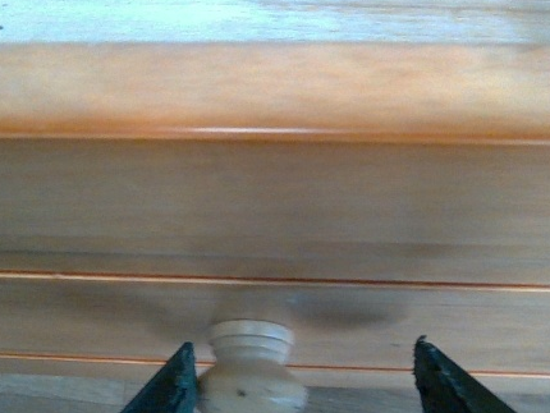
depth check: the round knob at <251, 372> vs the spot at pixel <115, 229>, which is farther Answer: My answer is the round knob at <251, 372>.
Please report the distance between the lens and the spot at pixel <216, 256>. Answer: 77 mm or so.
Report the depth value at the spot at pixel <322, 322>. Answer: Roughly 102 mm.
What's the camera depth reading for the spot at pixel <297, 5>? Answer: Around 214 mm.
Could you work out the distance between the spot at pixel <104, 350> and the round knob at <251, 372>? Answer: About 55 mm, straight-line.
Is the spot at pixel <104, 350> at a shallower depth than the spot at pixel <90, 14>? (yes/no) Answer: yes
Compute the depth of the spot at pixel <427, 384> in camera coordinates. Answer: I'd estimate 90 mm.
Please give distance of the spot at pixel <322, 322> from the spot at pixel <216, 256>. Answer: About 35 mm apart.
